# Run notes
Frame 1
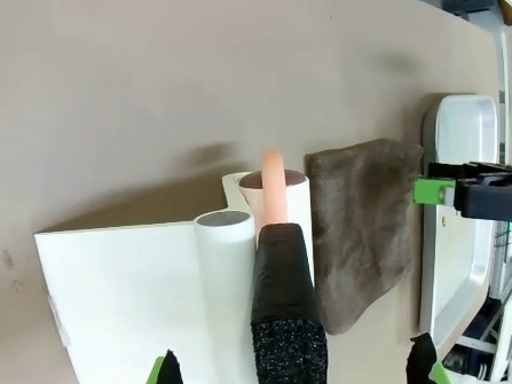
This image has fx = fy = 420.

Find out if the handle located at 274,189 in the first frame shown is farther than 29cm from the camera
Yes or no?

No.

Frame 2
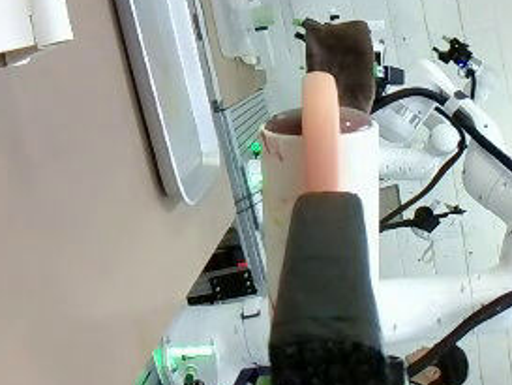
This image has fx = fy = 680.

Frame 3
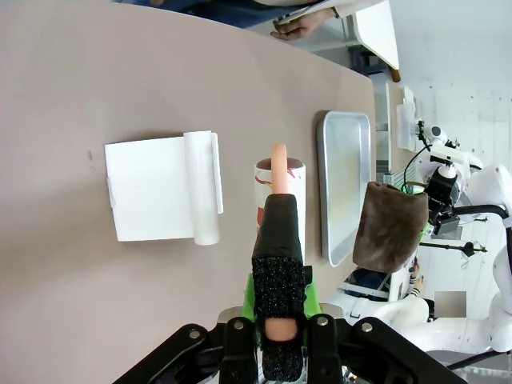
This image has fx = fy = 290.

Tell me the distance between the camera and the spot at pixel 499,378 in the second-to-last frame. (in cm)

It's 416.9cm away.

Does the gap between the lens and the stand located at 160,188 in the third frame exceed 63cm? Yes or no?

No.

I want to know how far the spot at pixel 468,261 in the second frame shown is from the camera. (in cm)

It's about 394.8cm away.

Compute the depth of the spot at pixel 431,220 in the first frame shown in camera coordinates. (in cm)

Roughly 48.5cm.

